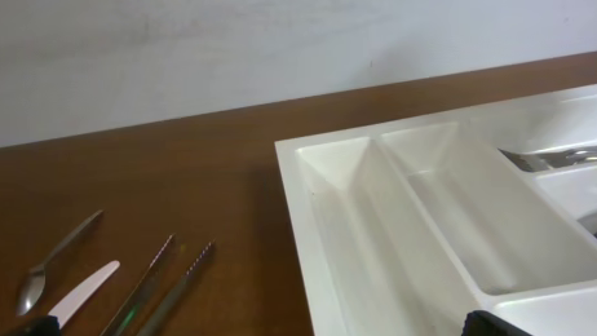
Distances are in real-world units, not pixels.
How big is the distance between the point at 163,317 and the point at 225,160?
225 millimetres

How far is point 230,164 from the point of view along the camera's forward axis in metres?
0.49

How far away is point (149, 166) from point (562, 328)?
43.6 cm

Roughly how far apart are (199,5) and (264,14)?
0.279 ft

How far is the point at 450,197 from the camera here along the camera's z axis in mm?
394

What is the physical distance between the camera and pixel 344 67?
609mm

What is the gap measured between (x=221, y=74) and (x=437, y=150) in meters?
0.32

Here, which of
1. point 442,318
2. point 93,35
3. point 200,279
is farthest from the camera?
point 93,35

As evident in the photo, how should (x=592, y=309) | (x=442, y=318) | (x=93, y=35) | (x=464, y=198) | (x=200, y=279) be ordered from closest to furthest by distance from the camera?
(x=592, y=309), (x=442, y=318), (x=200, y=279), (x=464, y=198), (x=93, y=35)

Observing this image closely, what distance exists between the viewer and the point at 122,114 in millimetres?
606

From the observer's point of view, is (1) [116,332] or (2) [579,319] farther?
(1) [116,332]

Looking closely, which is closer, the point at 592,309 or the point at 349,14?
the point at 592,309

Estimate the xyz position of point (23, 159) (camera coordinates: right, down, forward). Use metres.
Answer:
(-0.390, -0.013, 0.565)

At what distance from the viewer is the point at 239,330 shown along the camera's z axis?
0.29 m

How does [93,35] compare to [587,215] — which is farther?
[93,35]

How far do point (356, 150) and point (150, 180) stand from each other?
241 millimetres

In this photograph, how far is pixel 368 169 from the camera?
0.40 metres

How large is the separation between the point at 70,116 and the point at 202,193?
299mm

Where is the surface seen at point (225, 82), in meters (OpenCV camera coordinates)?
(-0.105, -0.122, 0.599)

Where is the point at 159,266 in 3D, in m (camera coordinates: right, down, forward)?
(-0.121, 0.086, 0.354)

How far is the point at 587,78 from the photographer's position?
1.845ft

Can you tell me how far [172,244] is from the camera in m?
0.38

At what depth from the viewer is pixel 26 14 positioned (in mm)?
529
